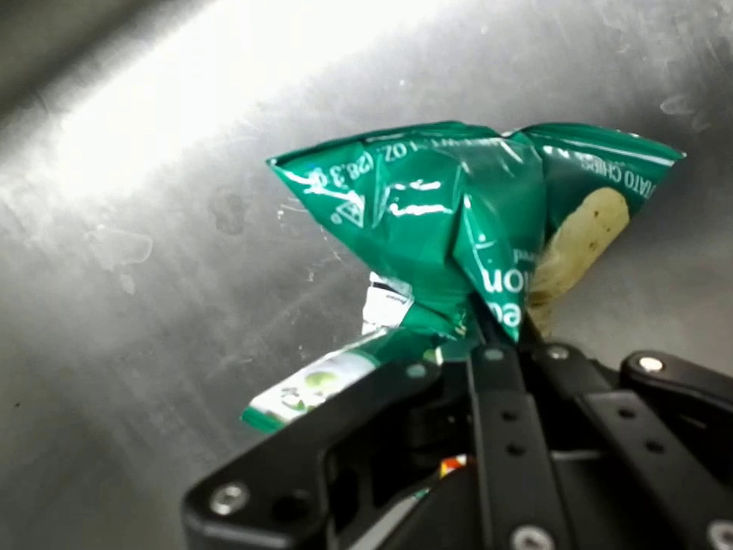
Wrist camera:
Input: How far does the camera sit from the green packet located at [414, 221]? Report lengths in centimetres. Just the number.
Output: 14.0
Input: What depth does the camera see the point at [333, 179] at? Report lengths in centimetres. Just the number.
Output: 14.7
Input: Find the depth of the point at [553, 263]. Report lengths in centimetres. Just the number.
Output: 15.0
